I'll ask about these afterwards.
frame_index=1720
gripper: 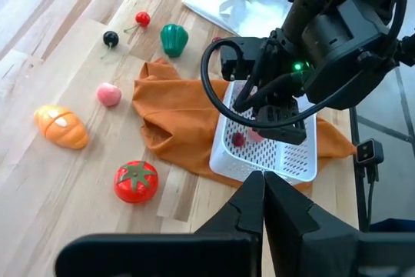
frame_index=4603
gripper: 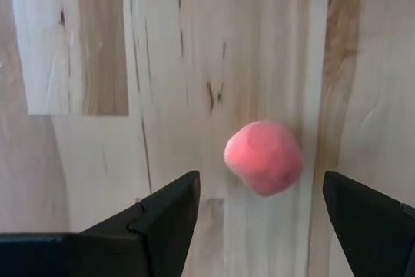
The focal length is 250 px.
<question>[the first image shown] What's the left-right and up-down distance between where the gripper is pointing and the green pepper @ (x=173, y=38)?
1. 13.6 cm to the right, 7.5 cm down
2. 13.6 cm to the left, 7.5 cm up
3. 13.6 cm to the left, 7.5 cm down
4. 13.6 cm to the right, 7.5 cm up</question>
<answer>2. 13.6 cm to the left, 7.5 cm up</answer>
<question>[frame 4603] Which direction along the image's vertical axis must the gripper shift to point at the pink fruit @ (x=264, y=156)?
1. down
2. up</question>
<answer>2. up</answer>
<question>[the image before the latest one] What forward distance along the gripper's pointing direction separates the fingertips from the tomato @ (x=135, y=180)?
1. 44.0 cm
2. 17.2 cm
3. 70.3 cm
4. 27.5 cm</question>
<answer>2. 17.2 cm</answer>
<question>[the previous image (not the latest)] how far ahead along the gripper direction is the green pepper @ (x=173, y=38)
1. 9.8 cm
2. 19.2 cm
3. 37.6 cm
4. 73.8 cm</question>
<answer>3. 37.6 cm</answer>
